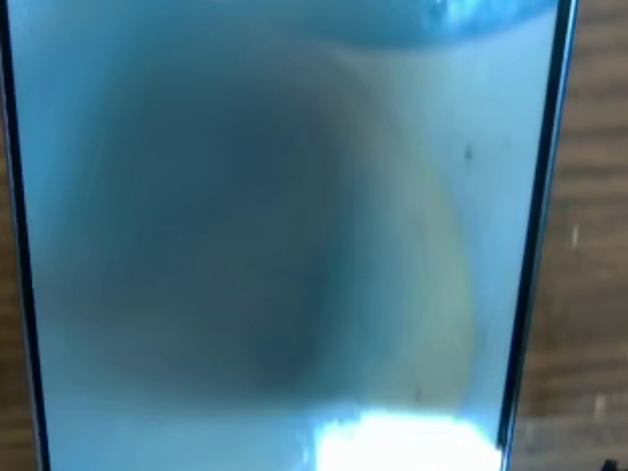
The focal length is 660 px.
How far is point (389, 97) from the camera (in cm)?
9.0
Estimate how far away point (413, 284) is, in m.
0.10
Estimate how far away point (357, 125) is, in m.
0.09
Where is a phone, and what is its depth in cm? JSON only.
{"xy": [282, 61], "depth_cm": 8.8}
